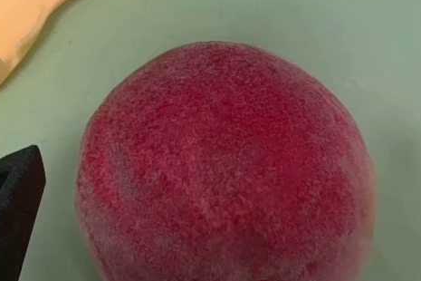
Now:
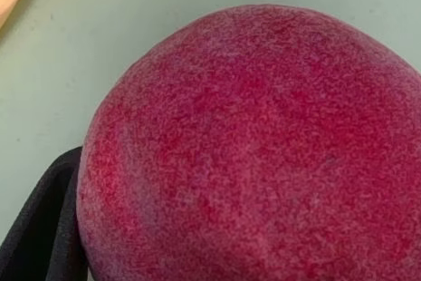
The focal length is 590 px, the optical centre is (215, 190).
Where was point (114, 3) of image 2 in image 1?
[120, 29]
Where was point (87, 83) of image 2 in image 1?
[99, 95]
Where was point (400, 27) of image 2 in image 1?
[359, 44]
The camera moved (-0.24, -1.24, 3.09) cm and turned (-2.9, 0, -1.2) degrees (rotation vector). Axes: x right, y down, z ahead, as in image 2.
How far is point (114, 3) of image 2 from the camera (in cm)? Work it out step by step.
In image 1: (120, 29)
Lens distortion: small
Corrected for the turn = (120, 29) rotated by (2.9, 0, 1.2) degrees = (122, -6)
Disparity in y = -6 - 3 = -9 px, too small to triangulate
Estimated depth ≈ 16.3 cm
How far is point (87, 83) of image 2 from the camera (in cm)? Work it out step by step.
In image 1: (99, 95)
Lens distortion: small
Corrected for the turn = (99, 95) rotated by (2.9, 0, 1.2) degrees = (100, 62)
Disparity in y = 62 - 83 = -21 px
Pixels from centre = 62 - 190 = -128 px
Depth = (focal length × move down - pixels from centre × move ahead) / disparity = (590 × (-1.24) - (-128) × 3.09) / (-21) = (-731.6 - (-395.52)) / (-21) = -336.08 / (-21) = 16.0 cm
